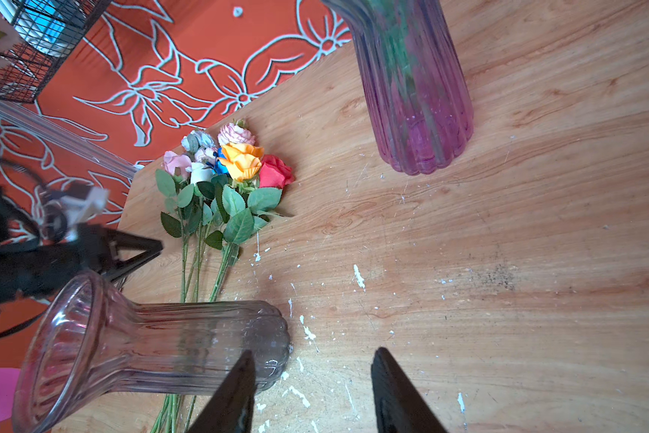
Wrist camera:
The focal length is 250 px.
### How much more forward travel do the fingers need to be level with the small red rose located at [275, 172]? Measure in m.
0.316

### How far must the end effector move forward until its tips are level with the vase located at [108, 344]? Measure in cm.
5.2

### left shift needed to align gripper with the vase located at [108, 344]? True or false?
true

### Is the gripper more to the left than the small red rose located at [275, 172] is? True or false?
false

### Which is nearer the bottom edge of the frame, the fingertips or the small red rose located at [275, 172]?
the fingertips

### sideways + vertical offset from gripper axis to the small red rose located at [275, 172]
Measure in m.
0.057 to the left / 0.030 down

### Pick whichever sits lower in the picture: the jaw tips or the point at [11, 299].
the jaw tips

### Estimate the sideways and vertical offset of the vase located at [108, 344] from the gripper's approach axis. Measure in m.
0.134 to the left / 0.056 down

